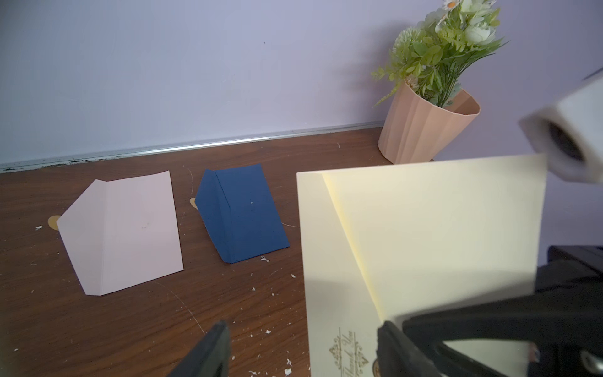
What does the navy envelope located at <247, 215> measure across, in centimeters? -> Approx. 14.5 centimeters.
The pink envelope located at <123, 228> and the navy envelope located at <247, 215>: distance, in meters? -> Approx. 0.213 meters.
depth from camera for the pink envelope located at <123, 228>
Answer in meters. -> Approx. 0.372 meters.
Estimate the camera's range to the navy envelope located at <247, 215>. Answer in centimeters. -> Approx. 43.0 centimeters.
